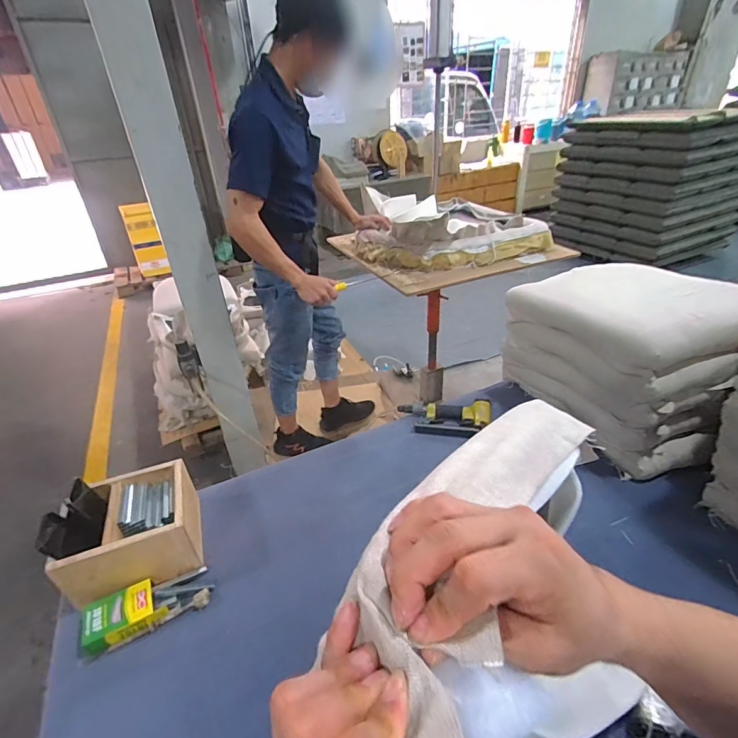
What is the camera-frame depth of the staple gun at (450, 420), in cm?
113.1
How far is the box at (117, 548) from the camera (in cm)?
82.3
